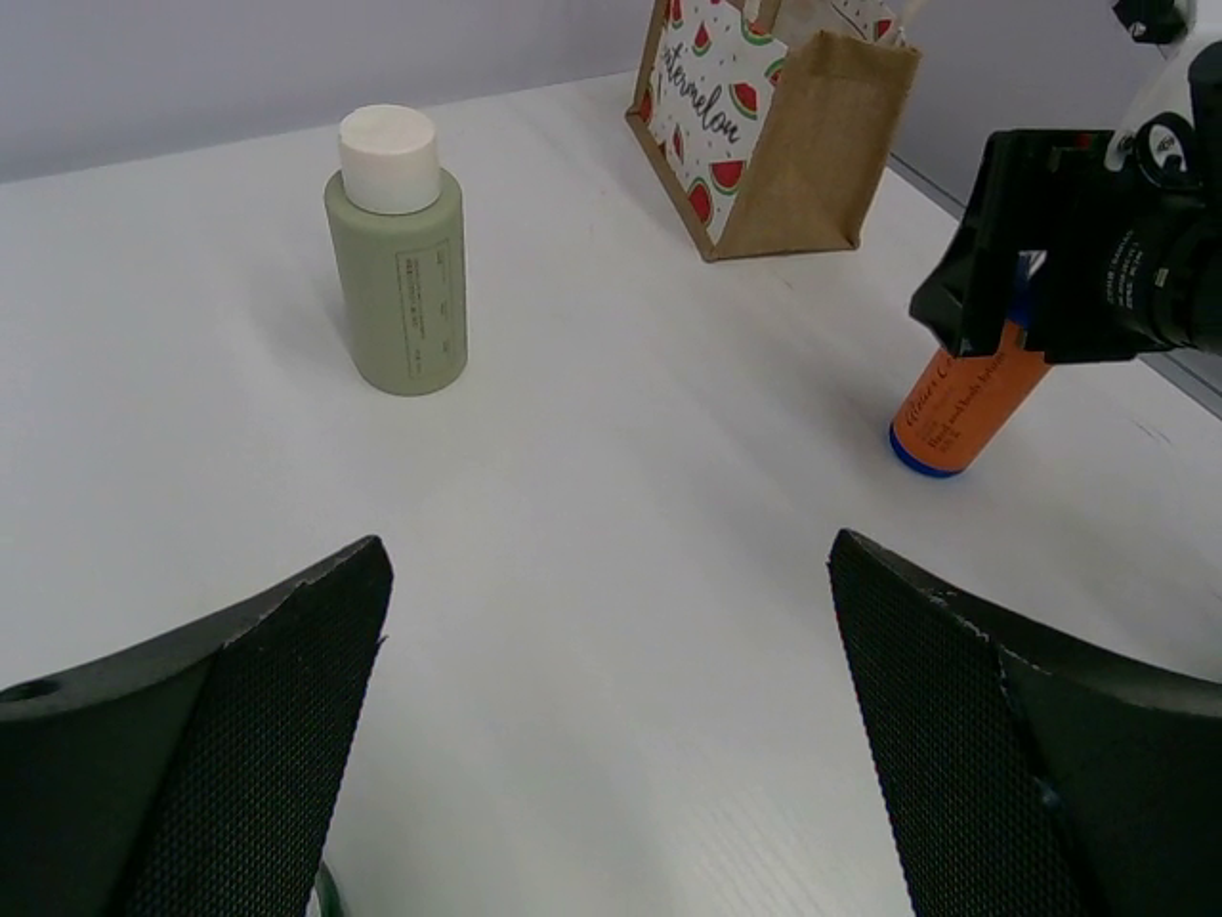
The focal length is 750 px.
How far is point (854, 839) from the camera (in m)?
0.329
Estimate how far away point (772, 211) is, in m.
0.548
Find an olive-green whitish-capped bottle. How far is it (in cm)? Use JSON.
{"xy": [392, 201], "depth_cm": 34.7}
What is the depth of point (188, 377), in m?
0.429
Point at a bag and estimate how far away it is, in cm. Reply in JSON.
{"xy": [766, 109], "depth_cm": 48.2}
